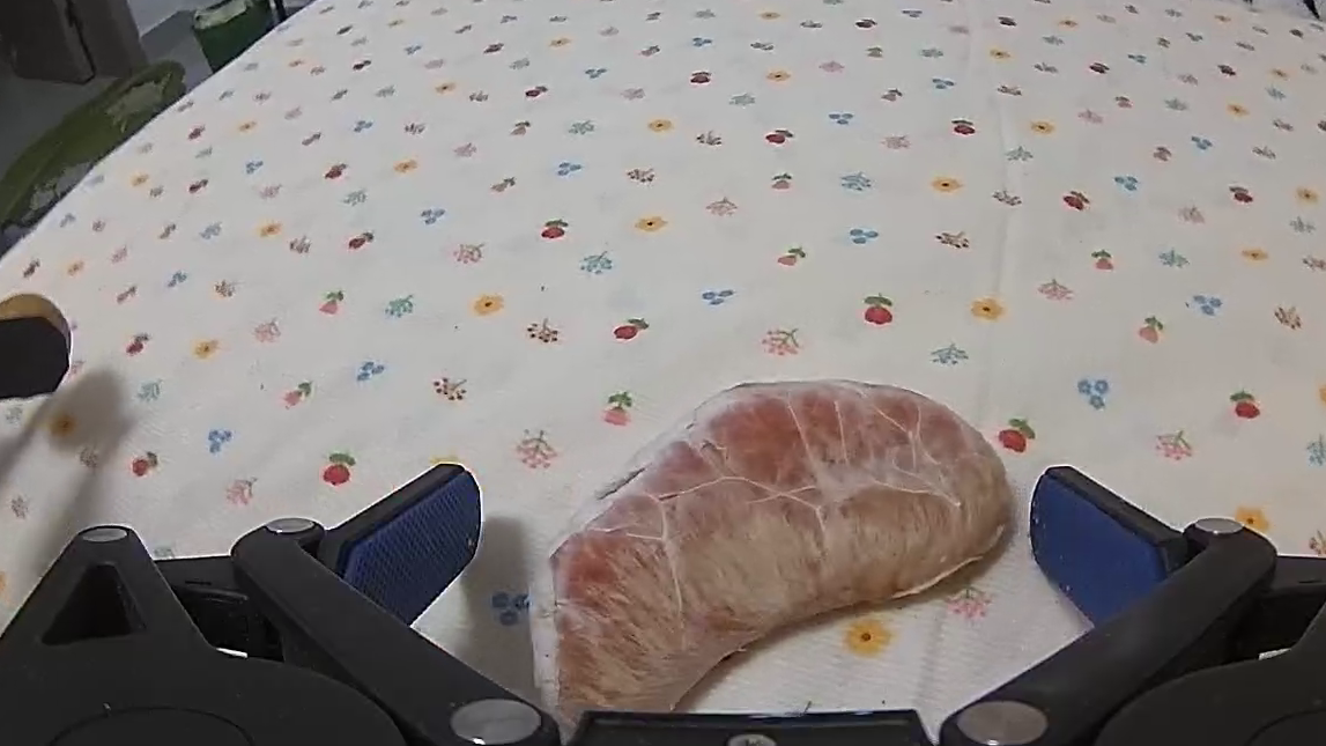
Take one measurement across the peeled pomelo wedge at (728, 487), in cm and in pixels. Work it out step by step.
True size ~ 4.1 cm
Edge pixels: (693, 412), (795, 628)
Size in the image = sqrt((795 - 693)**2 + (628 - 412)**2) = 239 px
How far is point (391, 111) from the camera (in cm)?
28.6
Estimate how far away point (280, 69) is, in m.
0.320
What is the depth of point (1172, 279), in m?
0.202
